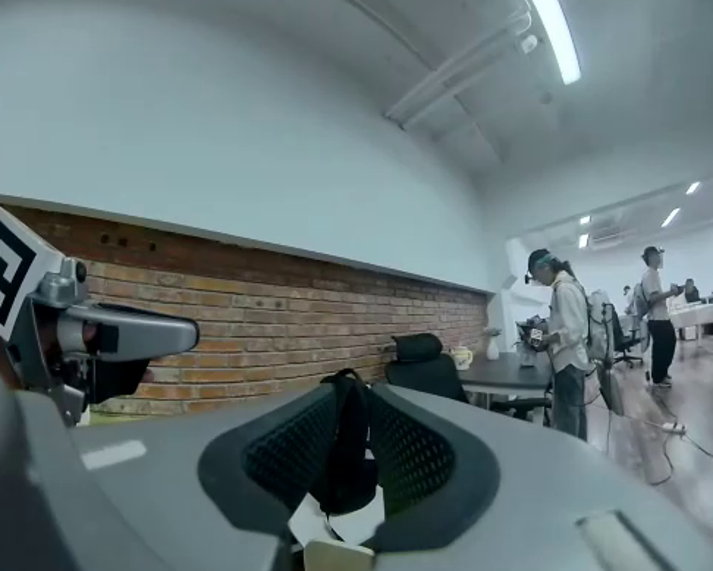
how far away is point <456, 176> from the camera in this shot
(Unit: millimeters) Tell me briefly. Its depth is about 2218 mm.
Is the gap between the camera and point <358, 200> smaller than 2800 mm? yes
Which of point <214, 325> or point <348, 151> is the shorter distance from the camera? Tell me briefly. I'd say point <214, 325>.
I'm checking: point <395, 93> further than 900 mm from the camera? yes
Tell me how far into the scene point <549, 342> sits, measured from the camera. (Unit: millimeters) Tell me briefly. 1073 mm.
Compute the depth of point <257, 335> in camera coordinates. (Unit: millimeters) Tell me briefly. The camera is 850 mm from point <257, 335>.
